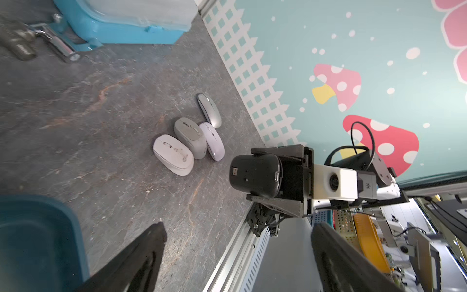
Am I, at my fingertips, closer than 20 in to the white mouse near (216, 149)?
Yes.
